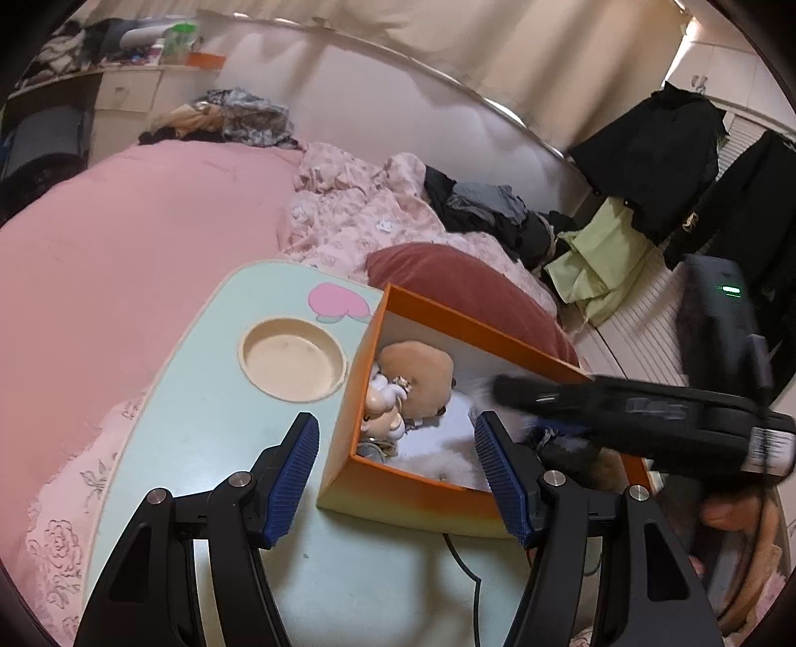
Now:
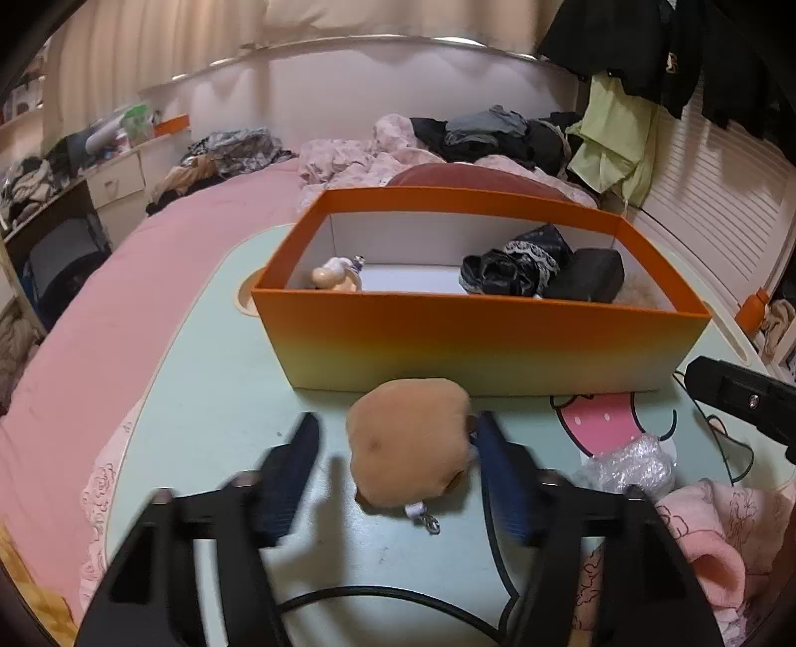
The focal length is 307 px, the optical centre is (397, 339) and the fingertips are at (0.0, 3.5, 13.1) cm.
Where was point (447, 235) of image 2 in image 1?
[467, 361]
